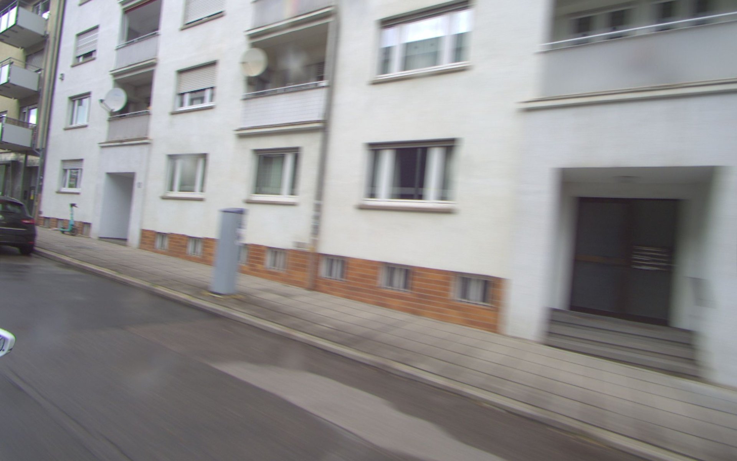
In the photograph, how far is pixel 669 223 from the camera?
22.0 ft

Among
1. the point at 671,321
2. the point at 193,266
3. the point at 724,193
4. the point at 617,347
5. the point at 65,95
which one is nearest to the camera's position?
the point at 724,193

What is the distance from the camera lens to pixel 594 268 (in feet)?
23.9

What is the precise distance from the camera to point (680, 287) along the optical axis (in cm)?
662

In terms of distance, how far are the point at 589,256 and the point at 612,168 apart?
1923 mm

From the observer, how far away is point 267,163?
10804 millimetres

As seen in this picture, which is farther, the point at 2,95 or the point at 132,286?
the point at 2,95

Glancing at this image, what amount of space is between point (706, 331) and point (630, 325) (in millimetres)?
1128

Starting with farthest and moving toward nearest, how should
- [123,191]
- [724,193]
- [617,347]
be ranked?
[123,191], [617,347], [724,193]

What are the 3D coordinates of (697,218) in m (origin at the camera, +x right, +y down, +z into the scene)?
(5.53, -0.36, 6.40)

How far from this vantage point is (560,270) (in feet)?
24.3

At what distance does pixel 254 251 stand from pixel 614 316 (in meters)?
8.37

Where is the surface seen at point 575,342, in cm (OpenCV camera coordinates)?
(341, 164, 631)

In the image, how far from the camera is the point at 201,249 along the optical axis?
11551mm

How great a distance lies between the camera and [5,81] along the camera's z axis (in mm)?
17552

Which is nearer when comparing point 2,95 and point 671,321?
point 671,321

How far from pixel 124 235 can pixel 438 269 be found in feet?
45.5

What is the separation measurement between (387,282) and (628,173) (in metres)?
4.74

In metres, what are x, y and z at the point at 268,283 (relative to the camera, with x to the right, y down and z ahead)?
(-2.58, 1.04, 9.57)

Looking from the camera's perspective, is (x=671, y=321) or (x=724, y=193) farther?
(x=671, y=321)

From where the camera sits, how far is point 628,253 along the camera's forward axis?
703cm

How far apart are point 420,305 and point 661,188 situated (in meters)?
4.75

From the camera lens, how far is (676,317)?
21.7 ft
